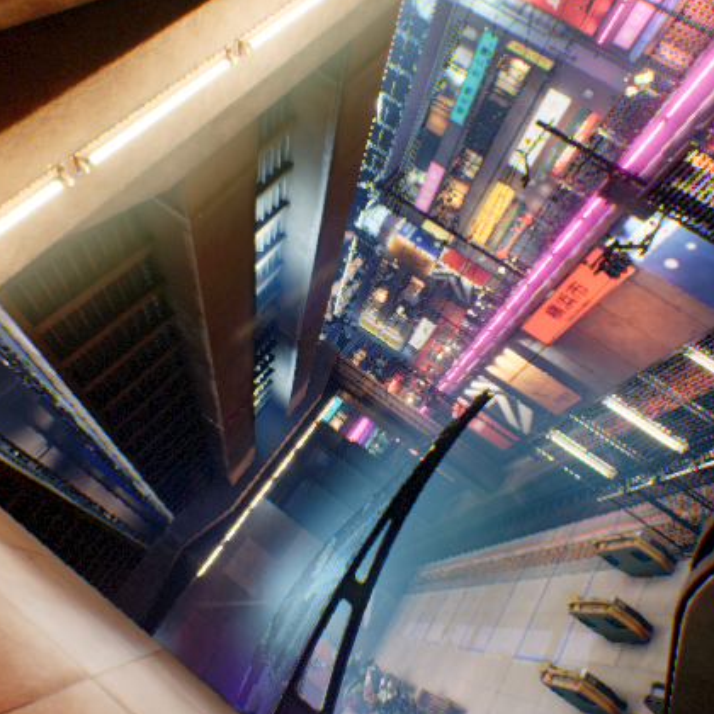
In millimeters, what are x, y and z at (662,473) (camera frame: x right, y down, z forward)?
(7096, 2691, 13132)

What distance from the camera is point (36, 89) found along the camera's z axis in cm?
460

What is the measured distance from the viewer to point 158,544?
31082 millimetres

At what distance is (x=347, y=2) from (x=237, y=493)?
29396 mm

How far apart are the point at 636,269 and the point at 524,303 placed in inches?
233

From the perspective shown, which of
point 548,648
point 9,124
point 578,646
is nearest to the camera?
point 9,124

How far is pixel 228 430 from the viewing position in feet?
79.0

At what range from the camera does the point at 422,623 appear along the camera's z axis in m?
32.7

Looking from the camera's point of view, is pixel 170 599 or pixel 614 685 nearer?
pixel 614 685

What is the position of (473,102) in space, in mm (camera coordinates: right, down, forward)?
(6755, -14958, 31731)

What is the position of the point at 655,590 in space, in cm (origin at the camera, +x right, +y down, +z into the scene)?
(799, 626, 1523)

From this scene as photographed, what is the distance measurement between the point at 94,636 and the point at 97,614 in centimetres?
87

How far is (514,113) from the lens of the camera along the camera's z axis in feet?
101

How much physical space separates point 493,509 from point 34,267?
112 feet

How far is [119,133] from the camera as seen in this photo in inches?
216

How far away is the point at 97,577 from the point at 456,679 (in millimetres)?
17167

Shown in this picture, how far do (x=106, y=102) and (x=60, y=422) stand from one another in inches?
1804

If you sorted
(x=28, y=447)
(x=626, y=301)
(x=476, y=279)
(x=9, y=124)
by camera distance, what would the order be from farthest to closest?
1. (x=476, y=279)
2. (x=28, y=447)
3. (x=626, y=301)
4. (x=9, y=124)

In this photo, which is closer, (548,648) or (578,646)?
(578,646)

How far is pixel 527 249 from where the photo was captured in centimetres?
4014

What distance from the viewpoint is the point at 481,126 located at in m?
33.3

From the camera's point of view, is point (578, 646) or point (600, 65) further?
point (600, 65)

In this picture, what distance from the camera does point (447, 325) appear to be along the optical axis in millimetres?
54292
